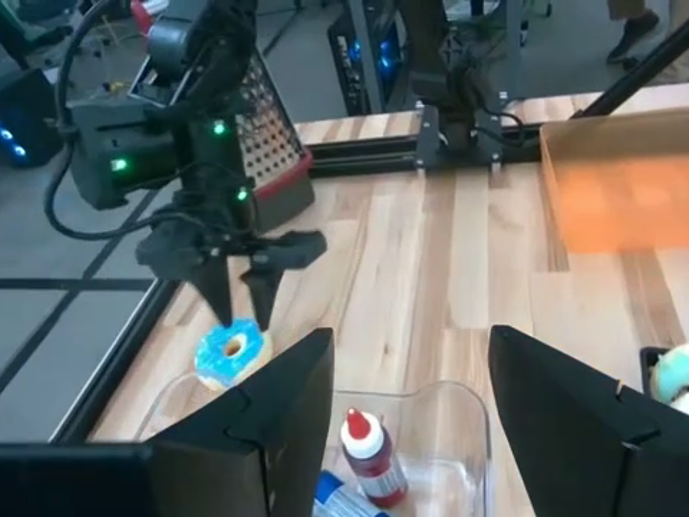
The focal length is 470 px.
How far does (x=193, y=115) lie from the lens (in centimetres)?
37.3

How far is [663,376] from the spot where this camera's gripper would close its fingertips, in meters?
0.325

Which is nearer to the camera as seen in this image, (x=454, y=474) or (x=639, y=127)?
(x=454, y=474)

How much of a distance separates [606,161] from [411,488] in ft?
1.600

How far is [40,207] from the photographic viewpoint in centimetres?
296.4

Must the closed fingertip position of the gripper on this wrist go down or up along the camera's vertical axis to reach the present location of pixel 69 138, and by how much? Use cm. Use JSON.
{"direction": "up", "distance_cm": 10.8}

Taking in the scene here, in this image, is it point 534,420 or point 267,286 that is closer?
point 534,420

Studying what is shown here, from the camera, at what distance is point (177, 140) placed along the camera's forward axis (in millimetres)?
376

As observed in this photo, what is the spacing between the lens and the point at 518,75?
2.510 m

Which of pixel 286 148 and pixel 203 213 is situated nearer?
pixel 203 213

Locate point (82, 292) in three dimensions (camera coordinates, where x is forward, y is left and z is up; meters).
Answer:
(2.210, 1.201, -0.156)

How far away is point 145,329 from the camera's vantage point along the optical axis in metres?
0.595

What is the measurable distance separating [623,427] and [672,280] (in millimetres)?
501

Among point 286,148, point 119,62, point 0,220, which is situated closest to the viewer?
point 286,148

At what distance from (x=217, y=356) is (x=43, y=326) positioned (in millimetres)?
1986

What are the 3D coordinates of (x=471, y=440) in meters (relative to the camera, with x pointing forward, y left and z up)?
(0.395, -0.111, -0.158)

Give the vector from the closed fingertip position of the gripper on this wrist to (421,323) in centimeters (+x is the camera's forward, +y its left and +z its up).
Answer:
(39.2, -6.7, -5.1)

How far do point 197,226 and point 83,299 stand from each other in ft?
6.825

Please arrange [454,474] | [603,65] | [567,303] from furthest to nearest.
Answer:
[603,65] → [567,303] → [454,474]

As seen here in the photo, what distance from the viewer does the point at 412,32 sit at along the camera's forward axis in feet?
1.816

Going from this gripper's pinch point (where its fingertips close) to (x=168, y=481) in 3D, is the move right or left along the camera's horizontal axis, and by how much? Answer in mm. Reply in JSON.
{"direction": "left", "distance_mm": 31}

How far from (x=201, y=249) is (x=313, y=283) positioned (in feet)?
0.751

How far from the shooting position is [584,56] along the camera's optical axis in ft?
8.421

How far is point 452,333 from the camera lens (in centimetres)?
48.1

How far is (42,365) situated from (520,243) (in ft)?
6.606

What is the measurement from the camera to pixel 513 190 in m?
0.627

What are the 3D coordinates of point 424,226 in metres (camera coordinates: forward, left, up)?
(0.619, -0.108, 0.043)
